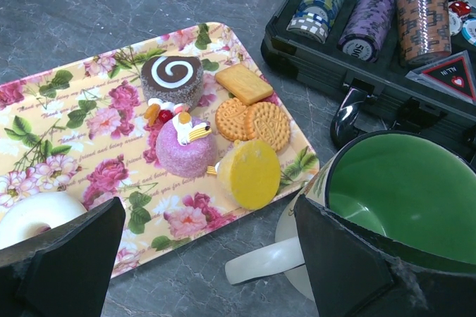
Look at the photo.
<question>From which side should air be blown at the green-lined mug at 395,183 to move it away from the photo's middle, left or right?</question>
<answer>Left.</answer>
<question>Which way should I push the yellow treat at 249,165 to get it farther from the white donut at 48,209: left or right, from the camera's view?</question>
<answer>Right.</answer>
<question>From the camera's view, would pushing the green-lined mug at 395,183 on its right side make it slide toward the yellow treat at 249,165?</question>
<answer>Yes.</answer>
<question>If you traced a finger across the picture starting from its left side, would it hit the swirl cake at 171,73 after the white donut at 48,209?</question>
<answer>Yes.</answer>
